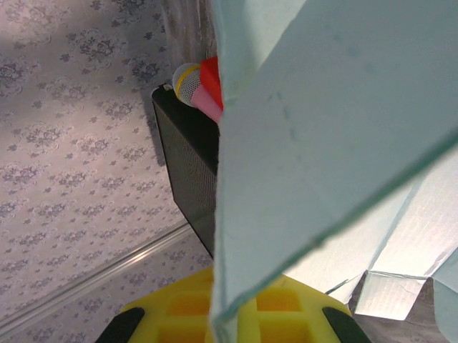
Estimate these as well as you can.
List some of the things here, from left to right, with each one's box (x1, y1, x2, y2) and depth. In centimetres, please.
black speaker: [152, 85, 219, 256], 34.0 cm
pink microphone: [172, 64, 223, 124], 33.1 cm
red object: [200, 56, 223, 109], 30.0 cm

